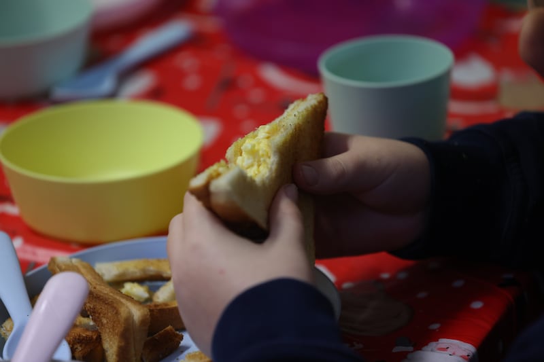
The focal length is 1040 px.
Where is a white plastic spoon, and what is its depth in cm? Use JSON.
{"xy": [121, 64], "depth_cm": 89.8}
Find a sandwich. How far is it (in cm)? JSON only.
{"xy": [264, 170], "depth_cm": 49.3}
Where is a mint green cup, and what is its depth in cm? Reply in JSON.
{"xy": [388, 86], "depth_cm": 66.1}
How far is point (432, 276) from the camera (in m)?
0.596
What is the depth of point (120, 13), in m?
1.000
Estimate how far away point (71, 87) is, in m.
0.857
